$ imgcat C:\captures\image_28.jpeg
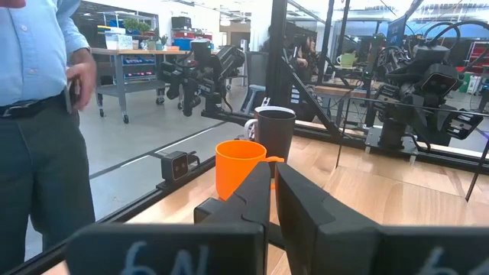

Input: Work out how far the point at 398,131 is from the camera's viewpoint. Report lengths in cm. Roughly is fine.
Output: 68
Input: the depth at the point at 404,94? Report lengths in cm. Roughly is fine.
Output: 52
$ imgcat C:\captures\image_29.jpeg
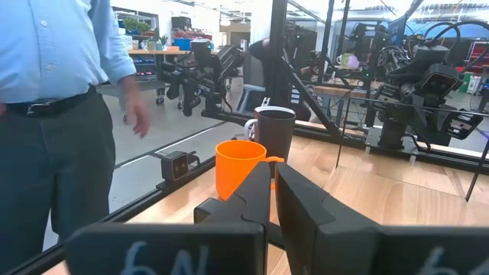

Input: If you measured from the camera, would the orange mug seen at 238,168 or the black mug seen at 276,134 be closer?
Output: orange mug
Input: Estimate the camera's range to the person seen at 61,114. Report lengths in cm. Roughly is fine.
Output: 57
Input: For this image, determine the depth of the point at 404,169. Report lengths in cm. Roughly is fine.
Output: 61
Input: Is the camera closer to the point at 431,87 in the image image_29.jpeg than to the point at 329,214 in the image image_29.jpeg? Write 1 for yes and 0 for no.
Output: 0
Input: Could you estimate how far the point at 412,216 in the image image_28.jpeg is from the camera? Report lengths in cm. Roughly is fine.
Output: 35
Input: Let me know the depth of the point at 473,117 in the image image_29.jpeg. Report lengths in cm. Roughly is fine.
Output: 48
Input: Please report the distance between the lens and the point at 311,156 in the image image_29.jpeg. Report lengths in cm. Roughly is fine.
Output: 67
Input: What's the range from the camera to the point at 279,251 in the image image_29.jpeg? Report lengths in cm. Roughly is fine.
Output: 29
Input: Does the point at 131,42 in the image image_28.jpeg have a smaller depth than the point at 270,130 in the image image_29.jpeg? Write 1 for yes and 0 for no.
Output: 0
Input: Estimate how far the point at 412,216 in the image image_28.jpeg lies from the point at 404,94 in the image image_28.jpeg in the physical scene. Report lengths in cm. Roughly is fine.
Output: 28
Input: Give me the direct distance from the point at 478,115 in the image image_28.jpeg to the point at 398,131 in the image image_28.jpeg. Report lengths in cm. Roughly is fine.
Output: 21
